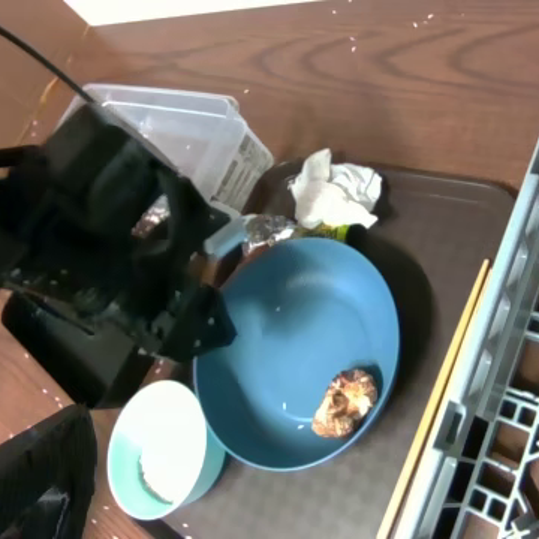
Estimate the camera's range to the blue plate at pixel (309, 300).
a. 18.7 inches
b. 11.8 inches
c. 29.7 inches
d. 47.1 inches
a
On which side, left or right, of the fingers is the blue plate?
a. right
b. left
b
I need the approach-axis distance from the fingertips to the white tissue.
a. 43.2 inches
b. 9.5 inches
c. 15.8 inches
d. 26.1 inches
c
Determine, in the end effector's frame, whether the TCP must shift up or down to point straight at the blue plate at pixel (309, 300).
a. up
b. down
b
